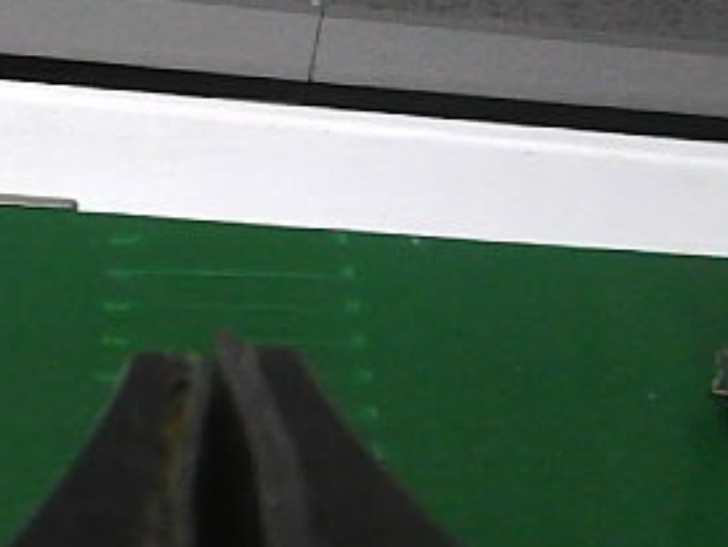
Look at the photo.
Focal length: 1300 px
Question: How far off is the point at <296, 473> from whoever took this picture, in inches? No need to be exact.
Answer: Depth: 4 inches.

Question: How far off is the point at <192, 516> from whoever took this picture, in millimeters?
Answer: I'd estimate 97 millimeters.

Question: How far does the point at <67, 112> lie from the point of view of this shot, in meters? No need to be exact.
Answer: 0.58 meters.

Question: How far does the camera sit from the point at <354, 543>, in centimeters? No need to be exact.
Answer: 9 centimeters or so.

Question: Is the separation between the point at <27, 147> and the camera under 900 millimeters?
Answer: yes

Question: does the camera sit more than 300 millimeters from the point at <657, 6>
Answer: yes

